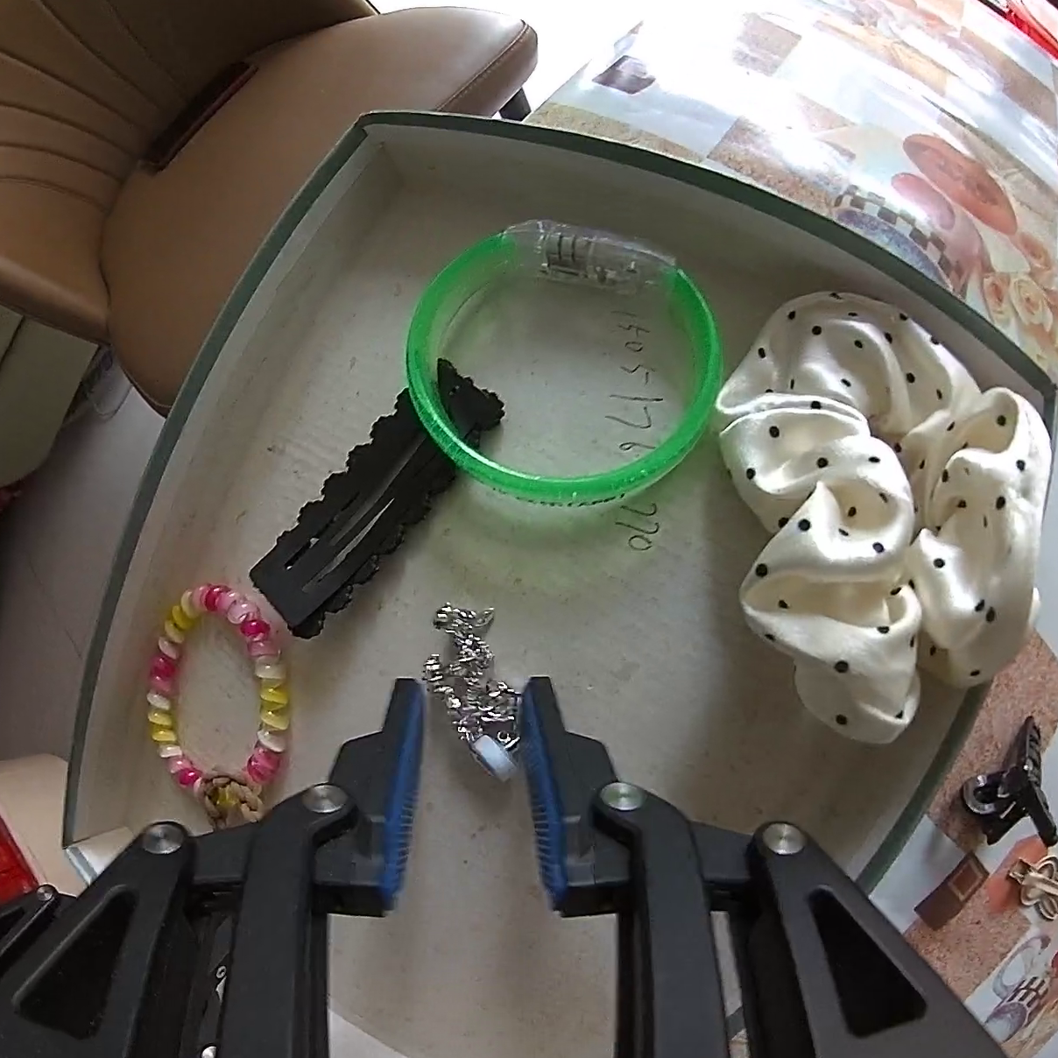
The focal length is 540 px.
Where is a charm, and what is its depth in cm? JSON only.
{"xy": [480, 704], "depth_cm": 12.9}
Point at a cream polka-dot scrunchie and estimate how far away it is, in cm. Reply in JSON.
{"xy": [899, 483], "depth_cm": 7.3}
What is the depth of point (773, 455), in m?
0.10
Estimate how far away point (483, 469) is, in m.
0.12
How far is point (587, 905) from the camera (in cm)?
6.5
